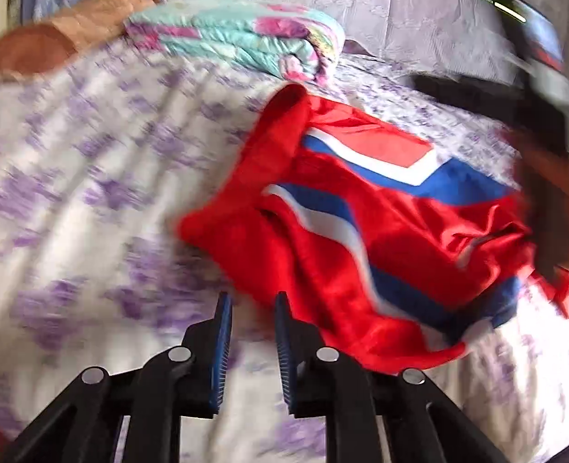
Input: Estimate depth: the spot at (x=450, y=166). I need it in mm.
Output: Roughly 340 mm.
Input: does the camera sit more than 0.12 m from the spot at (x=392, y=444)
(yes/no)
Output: no
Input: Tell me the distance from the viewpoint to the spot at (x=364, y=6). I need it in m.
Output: Maybe 0.629 m.
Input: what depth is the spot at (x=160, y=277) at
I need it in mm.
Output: Depth: 155 mm.
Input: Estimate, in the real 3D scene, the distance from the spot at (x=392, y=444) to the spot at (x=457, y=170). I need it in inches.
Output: Roughly 15.1 in in a straight line.
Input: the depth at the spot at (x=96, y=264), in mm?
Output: Looks like 141 mm.
